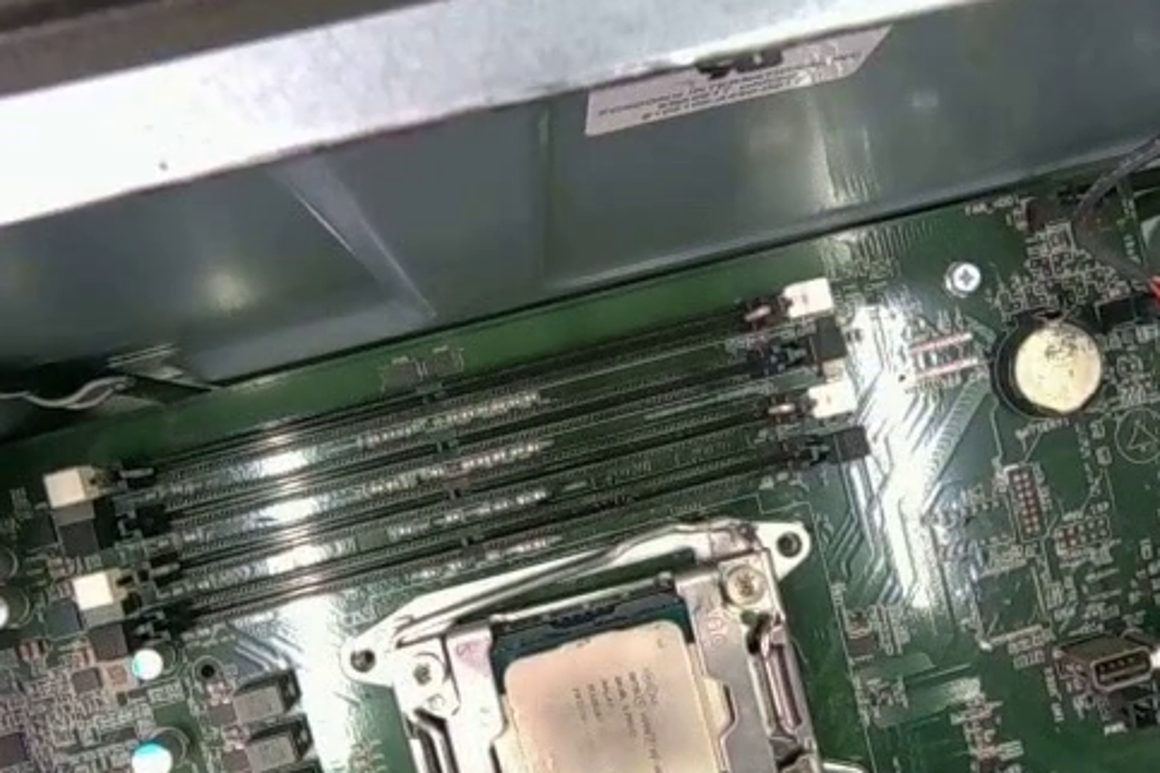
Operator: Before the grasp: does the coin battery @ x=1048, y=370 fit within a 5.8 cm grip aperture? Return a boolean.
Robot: True
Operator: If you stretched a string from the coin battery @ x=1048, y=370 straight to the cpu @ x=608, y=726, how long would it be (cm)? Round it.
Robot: 12 cm.
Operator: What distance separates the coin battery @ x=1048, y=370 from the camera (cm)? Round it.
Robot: 21 cm.
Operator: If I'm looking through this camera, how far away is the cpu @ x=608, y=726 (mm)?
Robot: 200 mm.
